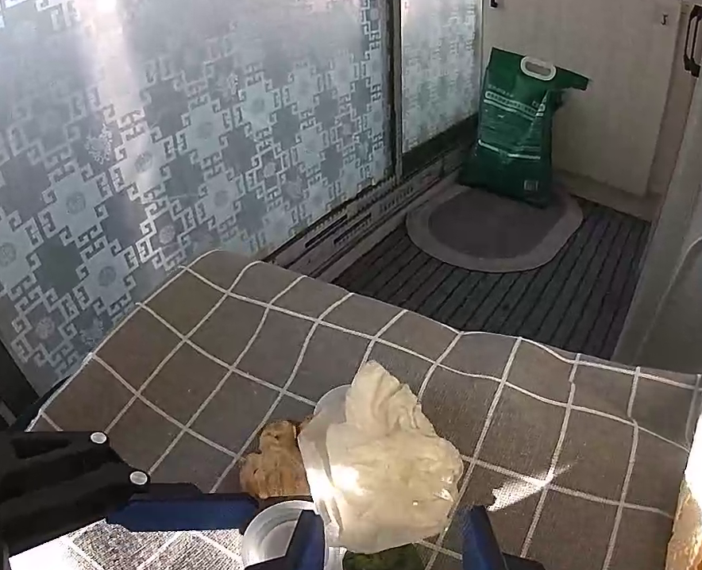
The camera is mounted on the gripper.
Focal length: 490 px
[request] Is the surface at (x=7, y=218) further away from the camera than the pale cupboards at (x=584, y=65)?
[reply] no
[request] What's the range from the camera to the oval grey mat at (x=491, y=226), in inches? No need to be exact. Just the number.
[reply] 47
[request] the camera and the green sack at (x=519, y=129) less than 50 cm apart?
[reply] no
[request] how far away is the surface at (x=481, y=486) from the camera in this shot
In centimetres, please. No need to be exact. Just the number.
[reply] 18
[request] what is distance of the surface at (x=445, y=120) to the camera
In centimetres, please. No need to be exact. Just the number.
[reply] 137
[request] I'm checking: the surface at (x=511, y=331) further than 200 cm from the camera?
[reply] no
